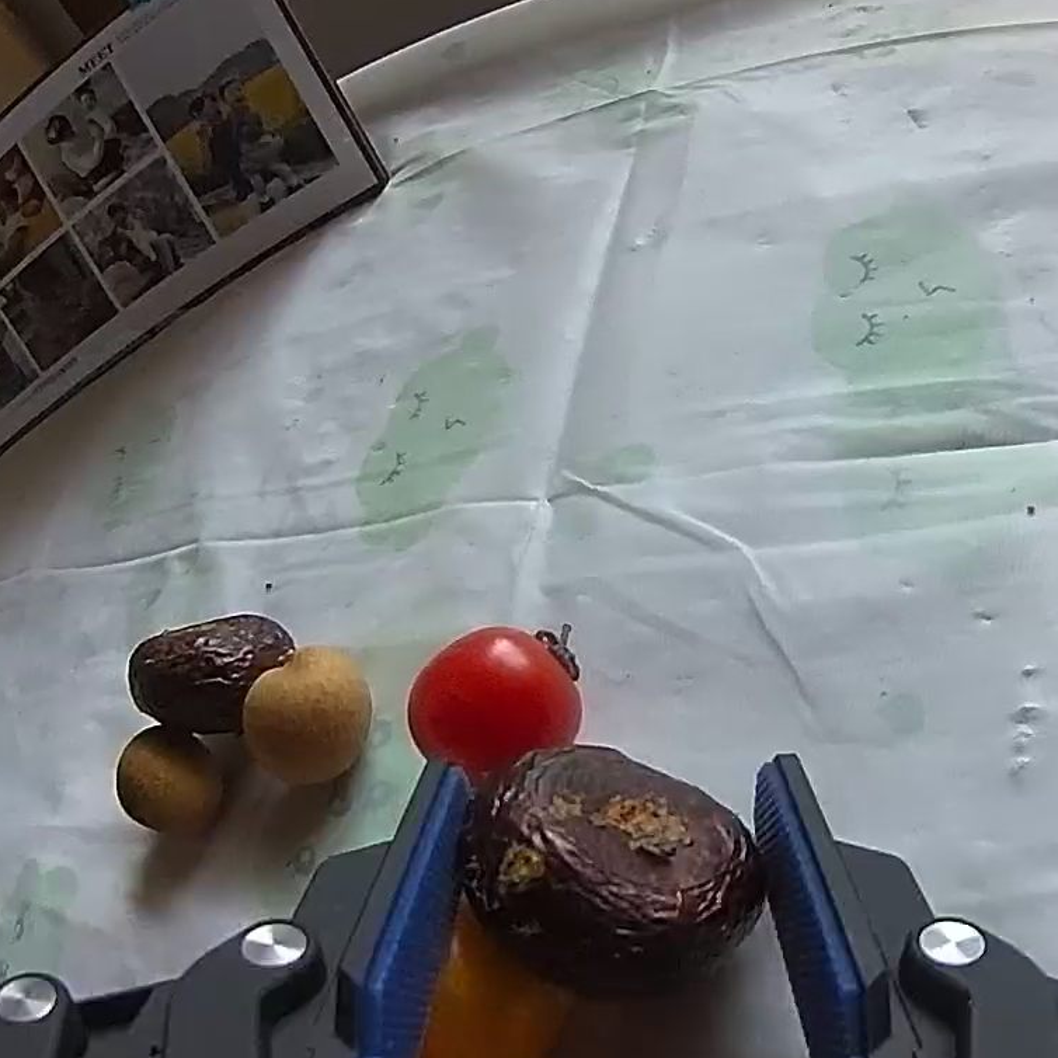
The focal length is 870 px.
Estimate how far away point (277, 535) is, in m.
0.228
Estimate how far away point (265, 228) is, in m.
0.347
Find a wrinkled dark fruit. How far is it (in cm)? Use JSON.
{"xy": [608, 872], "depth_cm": 10.2}
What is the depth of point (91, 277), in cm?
35.0
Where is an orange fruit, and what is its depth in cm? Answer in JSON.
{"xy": [491, 1023], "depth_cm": 10.5}
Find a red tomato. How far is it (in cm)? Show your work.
Pixel: (498, 695)
Endpoints: (410, 732), (576, 665)
Apparent size = sqrt((576 - 410)^2 + (732 - 665)^2) = 179 px
Physical size ≈ 3.0 cm
Depth = focal length * physical size / apparent size = 870 * 3.0 / 179 = 14.6 cm
